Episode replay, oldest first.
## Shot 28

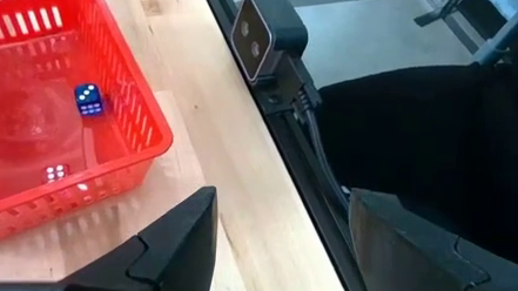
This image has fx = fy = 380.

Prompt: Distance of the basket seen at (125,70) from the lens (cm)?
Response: about 19.0 cm

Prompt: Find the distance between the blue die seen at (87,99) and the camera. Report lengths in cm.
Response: about 21.7 cm

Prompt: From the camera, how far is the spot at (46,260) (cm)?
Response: about 18.5 cm

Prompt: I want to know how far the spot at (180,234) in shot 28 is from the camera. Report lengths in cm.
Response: about 7.7 cm

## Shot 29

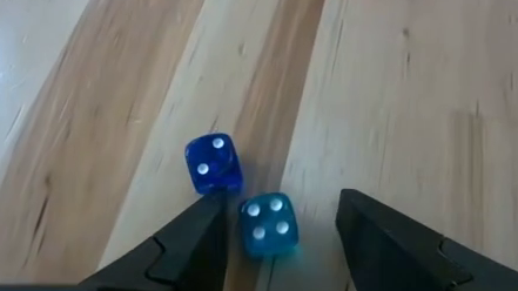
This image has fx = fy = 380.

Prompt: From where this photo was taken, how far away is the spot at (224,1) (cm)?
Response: about 12.4 cm

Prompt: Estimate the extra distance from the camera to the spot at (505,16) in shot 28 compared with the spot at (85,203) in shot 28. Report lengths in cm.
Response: about 143.5 cm

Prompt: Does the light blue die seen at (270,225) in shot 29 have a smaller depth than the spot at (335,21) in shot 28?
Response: yep

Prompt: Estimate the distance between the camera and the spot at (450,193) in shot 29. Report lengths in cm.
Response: about 10.0 cm

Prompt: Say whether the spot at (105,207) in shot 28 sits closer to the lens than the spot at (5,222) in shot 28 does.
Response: nope

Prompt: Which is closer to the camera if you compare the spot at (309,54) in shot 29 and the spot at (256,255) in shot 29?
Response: the spot at (256,255) in shot 29

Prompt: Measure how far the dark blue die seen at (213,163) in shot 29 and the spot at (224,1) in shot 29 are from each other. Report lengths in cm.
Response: about 6.0 cm

